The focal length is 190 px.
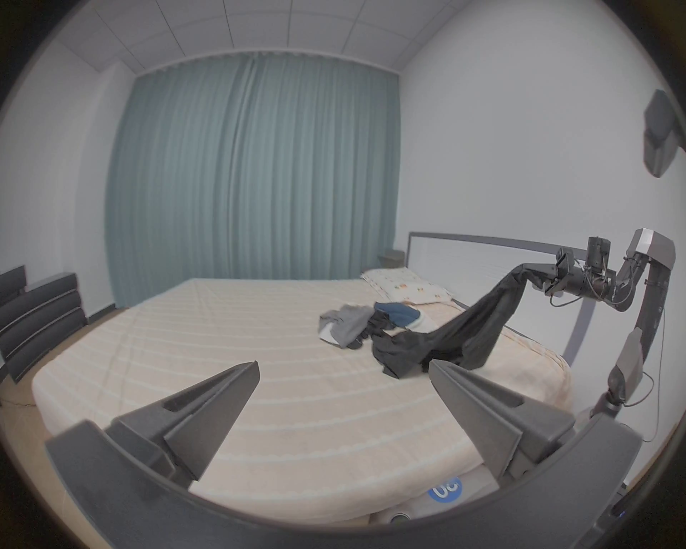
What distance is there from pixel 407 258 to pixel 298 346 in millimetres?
1387

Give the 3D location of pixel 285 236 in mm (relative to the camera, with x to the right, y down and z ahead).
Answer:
(-534, -362, 1688)

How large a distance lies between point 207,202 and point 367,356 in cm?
182.9

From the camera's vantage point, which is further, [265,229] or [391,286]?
[265,229]

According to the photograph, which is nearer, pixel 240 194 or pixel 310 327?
pixel 310 327

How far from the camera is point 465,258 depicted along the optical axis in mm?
1020

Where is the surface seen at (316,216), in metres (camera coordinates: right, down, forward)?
(-0.246, -0.557, 1.727)

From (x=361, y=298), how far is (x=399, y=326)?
0.396 meters

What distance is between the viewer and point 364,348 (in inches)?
25.67

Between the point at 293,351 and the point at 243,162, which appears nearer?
the point at 293,351

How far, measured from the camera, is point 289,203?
163.1 cm

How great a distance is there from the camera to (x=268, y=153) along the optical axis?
1.464 m

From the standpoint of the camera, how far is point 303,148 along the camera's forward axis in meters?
1.536

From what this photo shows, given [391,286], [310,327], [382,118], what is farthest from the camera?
[382,118]

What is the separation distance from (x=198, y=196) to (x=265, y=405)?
185.0 cm

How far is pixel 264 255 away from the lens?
167.5 cm

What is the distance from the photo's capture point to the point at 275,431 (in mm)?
306

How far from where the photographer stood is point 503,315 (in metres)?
0.323

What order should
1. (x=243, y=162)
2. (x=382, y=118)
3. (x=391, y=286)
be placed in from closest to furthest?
1. (x=391, y=286)
2. (x=243, y=162)
3. (x=382, y=118)

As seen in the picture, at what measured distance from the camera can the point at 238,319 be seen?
0.779 m

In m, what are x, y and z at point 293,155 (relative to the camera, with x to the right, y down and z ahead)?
(-0.459, -1.119, 1.531)

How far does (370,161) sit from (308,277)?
53.92 inches

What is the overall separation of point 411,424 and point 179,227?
216.4 centimetres
